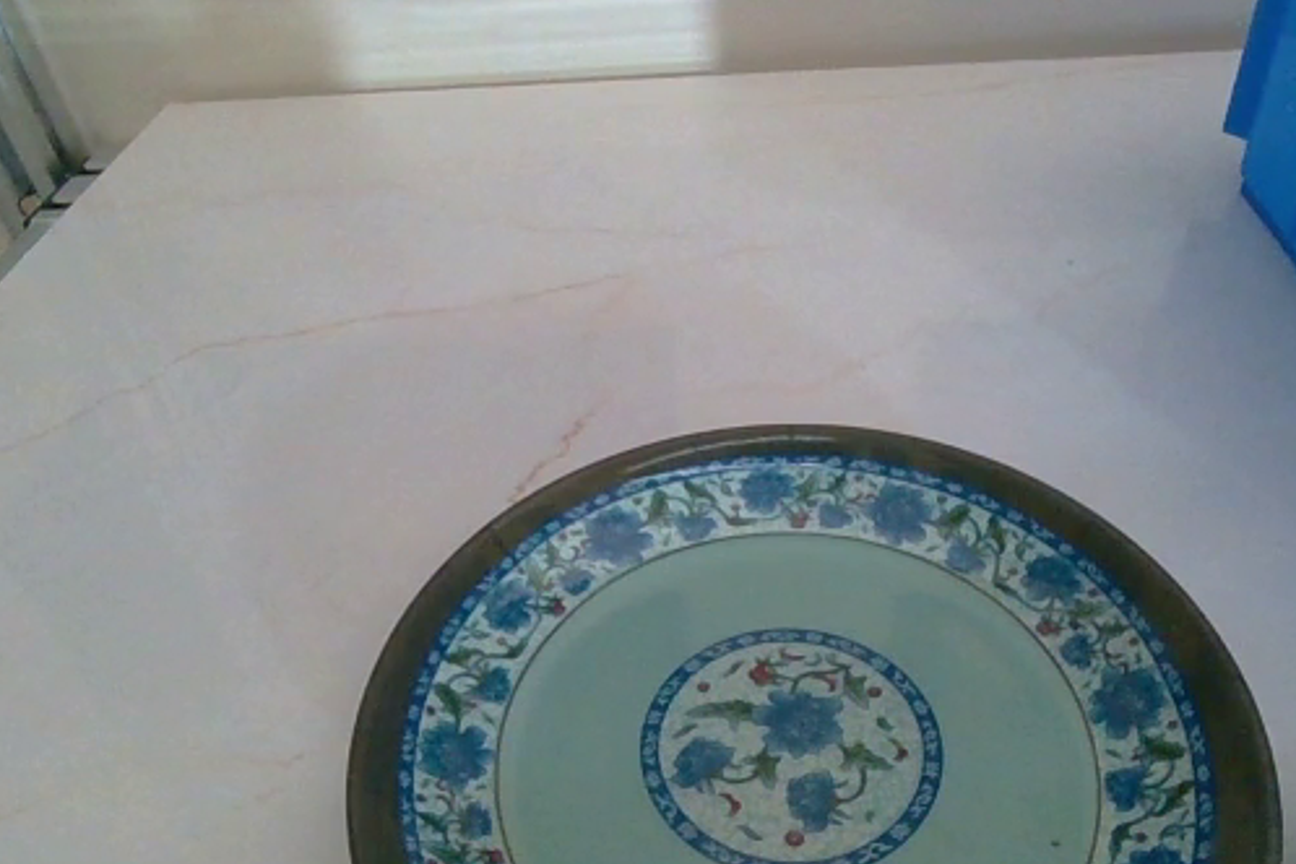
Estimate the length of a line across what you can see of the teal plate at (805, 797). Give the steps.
True size ≈ 14.6 cm
Edges: (350, 809), (1276, 809)
Size in pixels = 1276 - 350 = 926 px
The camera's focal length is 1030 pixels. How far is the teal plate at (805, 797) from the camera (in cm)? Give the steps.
Distance from the camera = focal length · true size / size in pixels = 1030 · 14.6 / 926 = 16.2 cm
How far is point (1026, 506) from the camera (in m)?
0.204
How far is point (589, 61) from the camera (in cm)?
41.2
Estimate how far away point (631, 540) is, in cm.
21.7
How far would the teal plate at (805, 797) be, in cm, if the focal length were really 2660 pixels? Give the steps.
Distance from the camera = focal length · true size / size in pixels = 2660 · 14.6 / 926 = 41.9 cm
